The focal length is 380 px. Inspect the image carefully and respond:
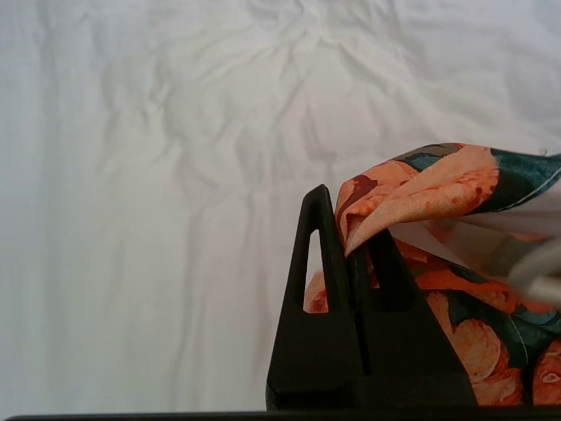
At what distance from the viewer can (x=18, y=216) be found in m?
0.366

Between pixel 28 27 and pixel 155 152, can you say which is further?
pixel 28 27

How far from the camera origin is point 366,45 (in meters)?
0.367

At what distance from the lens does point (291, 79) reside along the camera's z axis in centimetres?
36.9

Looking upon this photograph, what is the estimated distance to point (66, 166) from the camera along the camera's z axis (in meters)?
0.378

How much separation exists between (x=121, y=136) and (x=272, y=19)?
0.196 metres

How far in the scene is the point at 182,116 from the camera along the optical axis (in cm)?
37.7

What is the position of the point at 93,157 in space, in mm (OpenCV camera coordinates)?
(-180, -51, 377)

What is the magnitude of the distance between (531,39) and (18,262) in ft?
1.652

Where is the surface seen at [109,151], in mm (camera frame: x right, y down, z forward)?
(-164, -56, 377)

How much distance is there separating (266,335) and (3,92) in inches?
15.17

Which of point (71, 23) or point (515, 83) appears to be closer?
point (515, 83)

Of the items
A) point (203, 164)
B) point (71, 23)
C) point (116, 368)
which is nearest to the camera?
point (116, 368)

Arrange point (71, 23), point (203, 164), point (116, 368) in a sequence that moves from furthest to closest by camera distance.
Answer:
point (71, 23) > point (203, 164) > point (116, 368)

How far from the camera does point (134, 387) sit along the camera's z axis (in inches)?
11.53

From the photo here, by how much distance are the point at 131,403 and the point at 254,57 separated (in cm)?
32.6

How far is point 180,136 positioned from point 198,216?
0.086 metres

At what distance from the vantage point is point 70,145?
1.267 ft

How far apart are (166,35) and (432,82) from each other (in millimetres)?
282

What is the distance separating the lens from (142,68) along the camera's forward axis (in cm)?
40.8

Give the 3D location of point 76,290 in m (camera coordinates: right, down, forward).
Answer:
(-0.172, 0.068, 0.330)

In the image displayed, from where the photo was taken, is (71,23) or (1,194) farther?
(71,23)

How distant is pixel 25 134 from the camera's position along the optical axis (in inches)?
15.74
